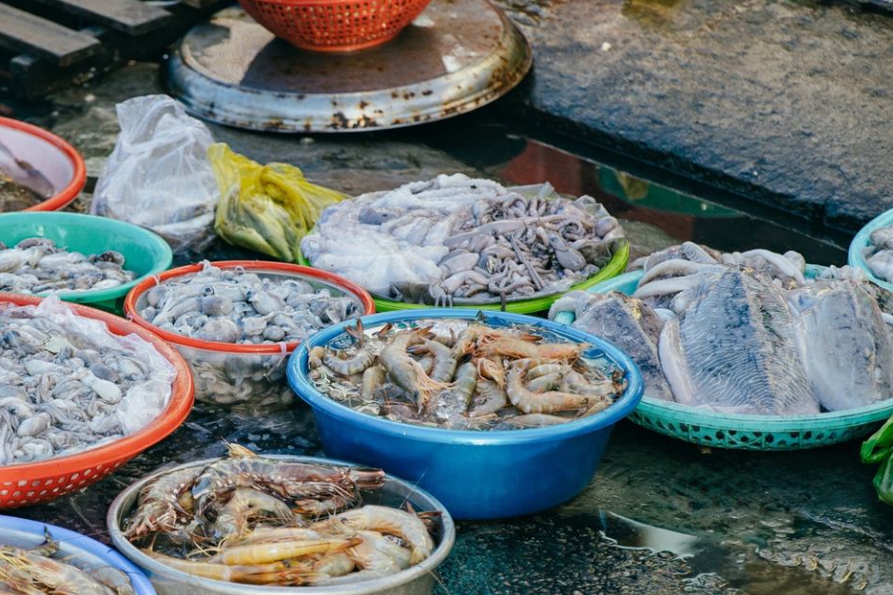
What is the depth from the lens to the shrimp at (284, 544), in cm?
368.9
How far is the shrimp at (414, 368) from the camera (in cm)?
424.6
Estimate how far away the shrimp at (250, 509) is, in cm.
385.1
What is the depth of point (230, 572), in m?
3.674
